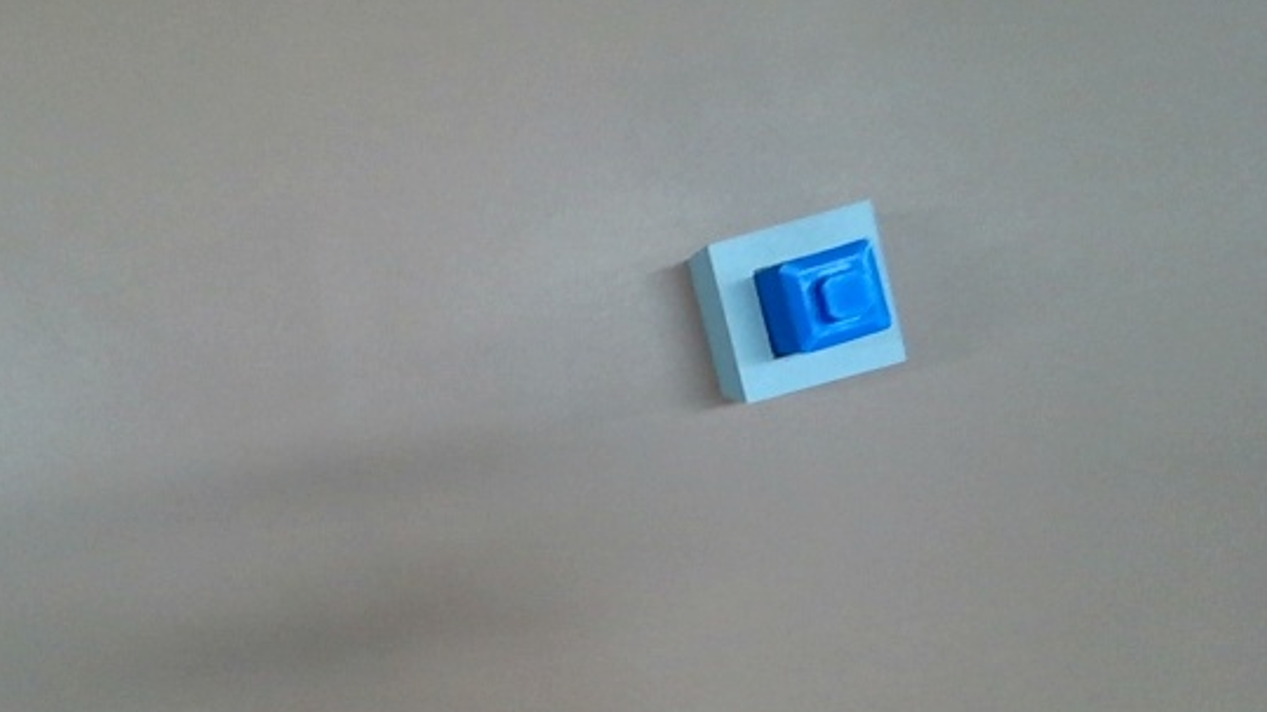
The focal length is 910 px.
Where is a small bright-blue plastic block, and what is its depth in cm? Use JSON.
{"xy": [793, 297], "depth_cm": 46.8}
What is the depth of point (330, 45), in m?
0.560
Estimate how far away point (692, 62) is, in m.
0.554
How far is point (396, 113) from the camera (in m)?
0.565
